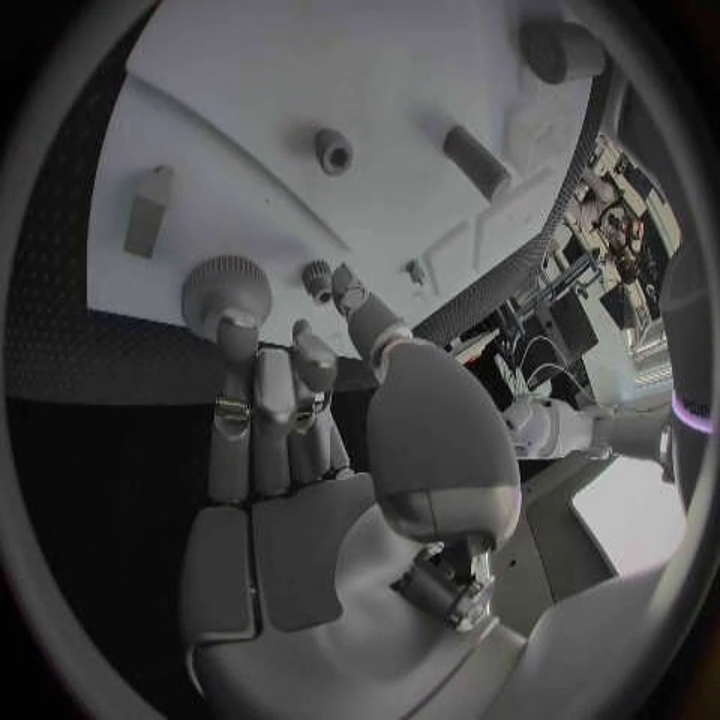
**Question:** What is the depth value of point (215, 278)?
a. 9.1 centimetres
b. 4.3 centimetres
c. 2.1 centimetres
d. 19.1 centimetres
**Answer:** a

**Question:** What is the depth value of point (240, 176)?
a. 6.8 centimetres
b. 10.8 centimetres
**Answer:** a

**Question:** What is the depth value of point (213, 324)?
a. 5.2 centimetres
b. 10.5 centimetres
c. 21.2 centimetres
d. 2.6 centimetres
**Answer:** b

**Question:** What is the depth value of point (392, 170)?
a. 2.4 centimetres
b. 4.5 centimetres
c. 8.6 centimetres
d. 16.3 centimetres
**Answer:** c

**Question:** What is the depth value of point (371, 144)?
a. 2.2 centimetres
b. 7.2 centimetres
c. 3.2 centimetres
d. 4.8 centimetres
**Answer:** b

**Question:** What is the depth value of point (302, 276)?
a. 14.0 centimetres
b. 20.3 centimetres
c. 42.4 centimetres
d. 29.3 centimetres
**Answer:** a

